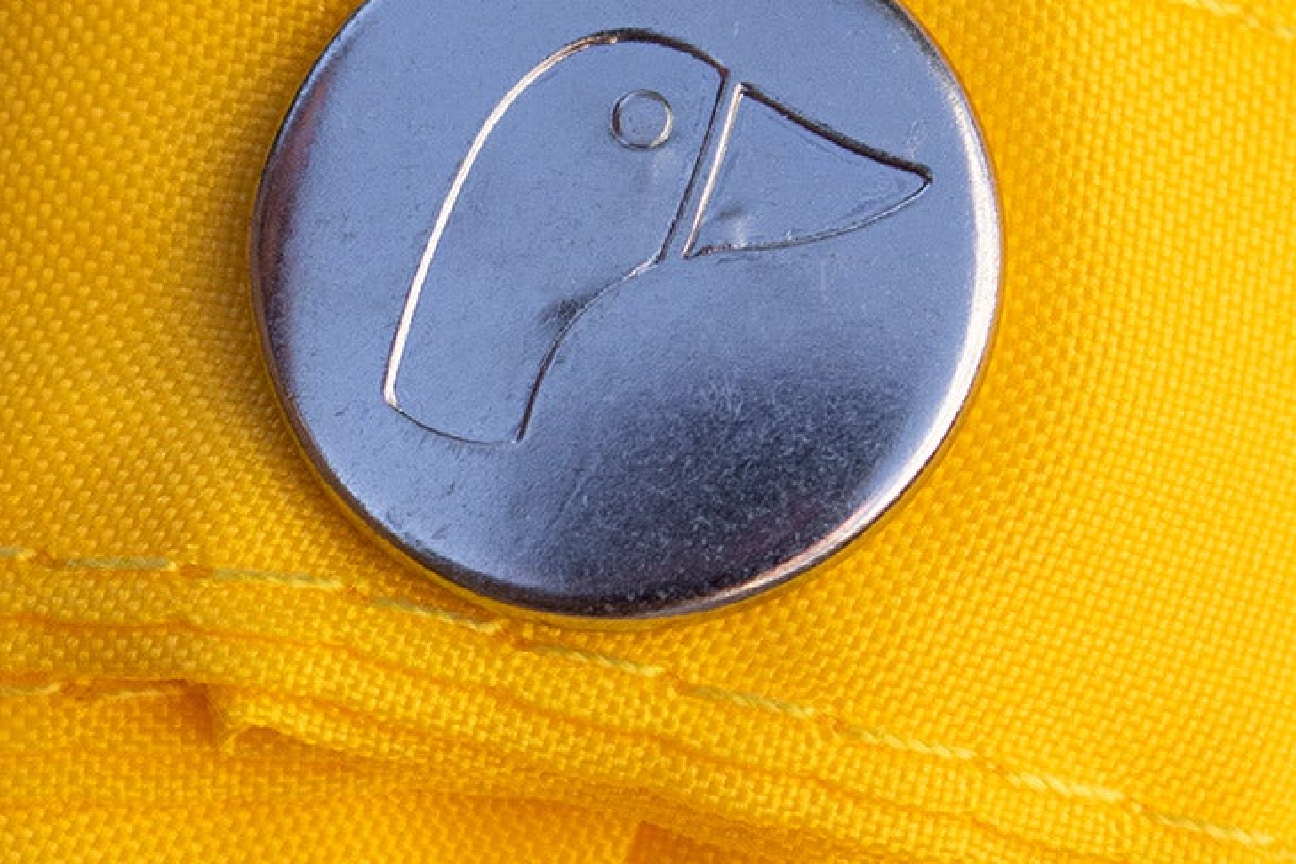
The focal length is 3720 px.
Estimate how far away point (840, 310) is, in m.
0.07
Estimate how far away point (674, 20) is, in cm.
7.5
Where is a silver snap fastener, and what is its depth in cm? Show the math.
Pixel: (628, 255)
Endpoints: (274, 374), (982, 137)
Span in the image = √((982 − 274)² + (374 − 137)²) = 747 px
Real span ≈ 1.5 cm
Distance from the camera = focal length × real span / span in the image = 3720 × 1.5 / 747 = 7.5 cm
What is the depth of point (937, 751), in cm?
7.5
